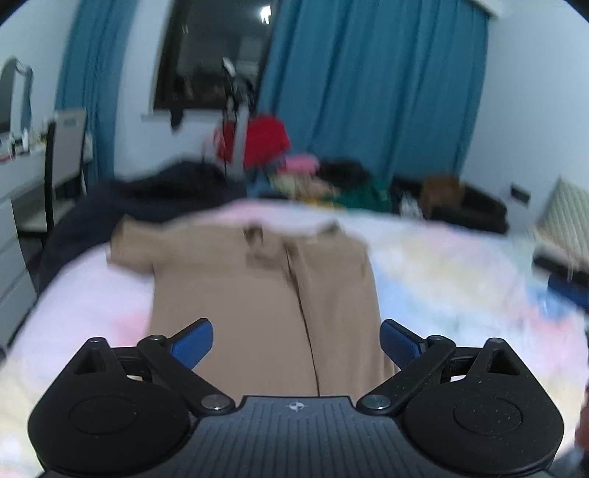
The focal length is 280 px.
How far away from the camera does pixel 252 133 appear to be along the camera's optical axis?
1.347m

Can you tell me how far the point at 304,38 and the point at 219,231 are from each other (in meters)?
1.643

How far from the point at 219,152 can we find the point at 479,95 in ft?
7.340

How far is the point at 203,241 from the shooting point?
0.536m

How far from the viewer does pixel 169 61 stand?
139.6 cm

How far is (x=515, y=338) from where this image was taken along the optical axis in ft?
1.489

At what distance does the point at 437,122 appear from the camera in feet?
5.807

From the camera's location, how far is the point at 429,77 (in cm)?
159.0

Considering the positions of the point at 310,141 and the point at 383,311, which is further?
the point at 310,141

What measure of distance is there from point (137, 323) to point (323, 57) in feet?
6.162

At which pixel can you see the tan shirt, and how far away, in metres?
(257, 301), 0.416 metres

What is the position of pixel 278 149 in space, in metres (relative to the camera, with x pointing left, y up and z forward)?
(0.107, 0.601, 1.424)

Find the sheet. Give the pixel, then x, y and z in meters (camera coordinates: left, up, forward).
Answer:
(460,279), at (-0.448, -0.058, 0.655)

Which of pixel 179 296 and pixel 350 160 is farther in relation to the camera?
pixel 350 160

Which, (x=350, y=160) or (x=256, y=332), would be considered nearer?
(x=256, y=332)

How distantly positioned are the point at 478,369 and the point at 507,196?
2.224 meters

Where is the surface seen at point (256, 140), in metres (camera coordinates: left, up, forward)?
(0.226, 0.641, 1.372)

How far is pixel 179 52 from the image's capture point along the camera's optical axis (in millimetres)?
1390

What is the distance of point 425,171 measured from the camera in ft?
6.413
